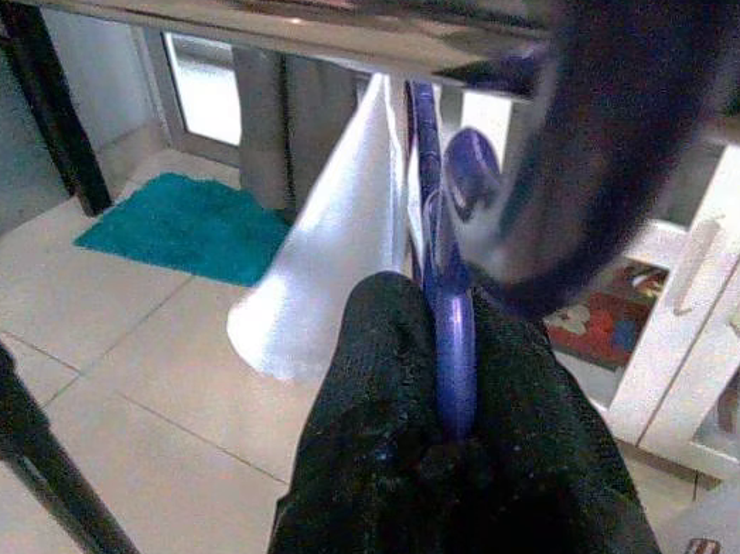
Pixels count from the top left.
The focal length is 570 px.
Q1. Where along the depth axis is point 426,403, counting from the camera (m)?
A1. The camera is 0.066 m from point 426,403.

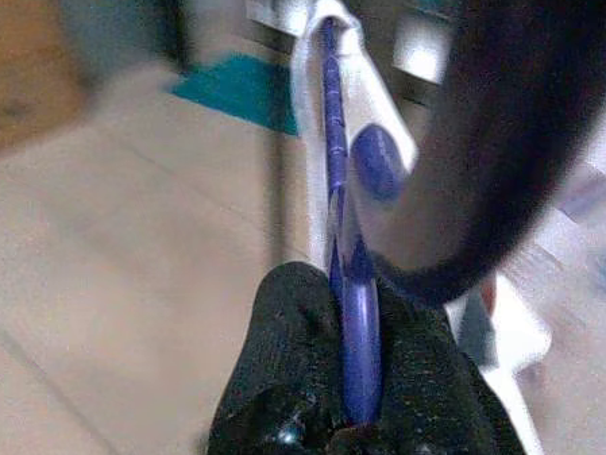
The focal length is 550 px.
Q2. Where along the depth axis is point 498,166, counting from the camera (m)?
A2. The camera is 0.066 m from point 498,166.

